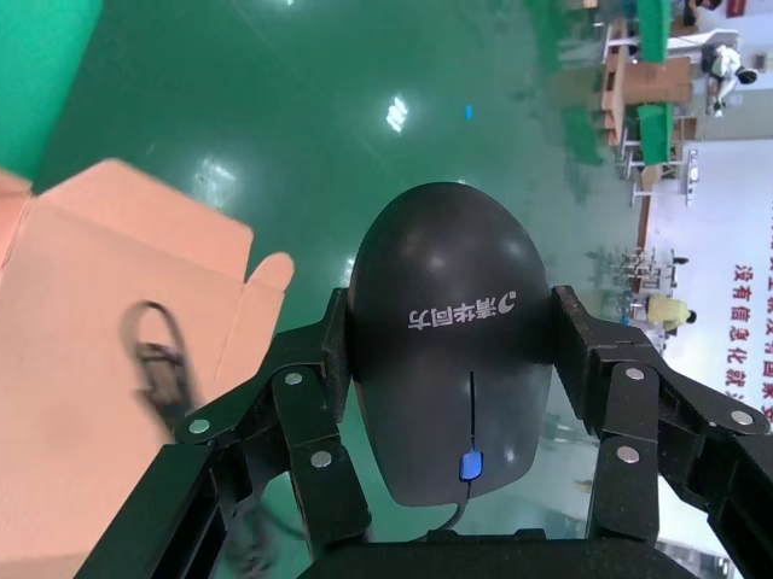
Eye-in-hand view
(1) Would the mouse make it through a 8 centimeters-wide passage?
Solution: yes
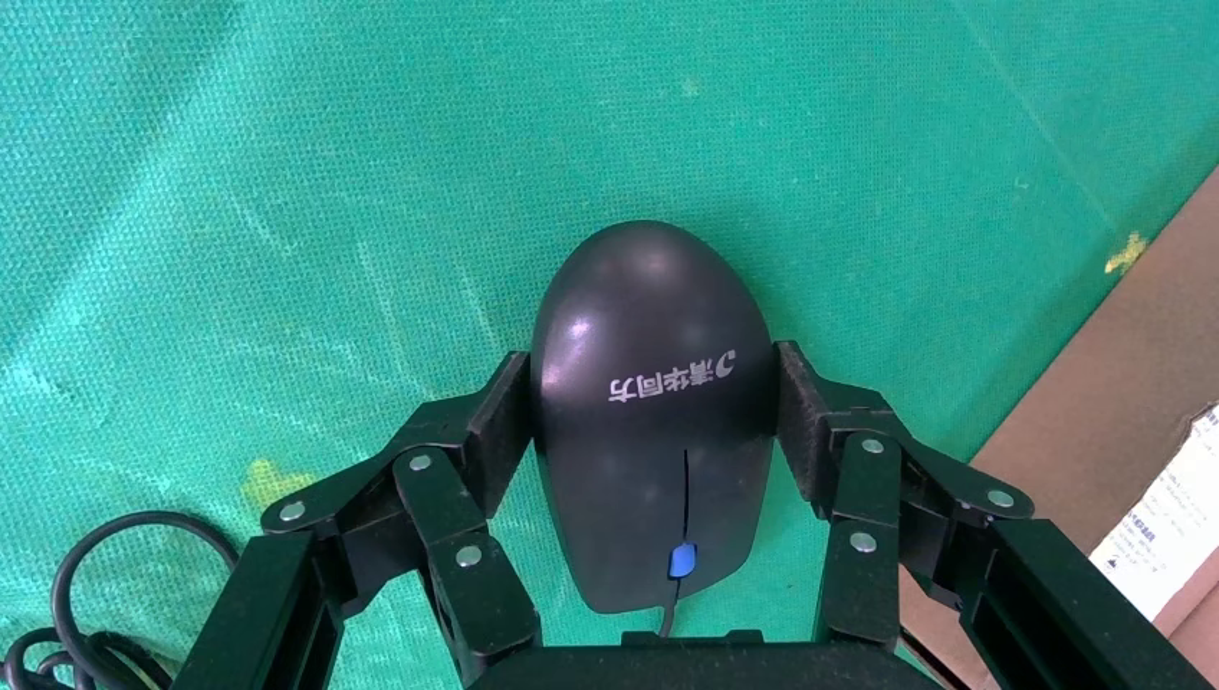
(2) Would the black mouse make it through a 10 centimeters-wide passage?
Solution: yes
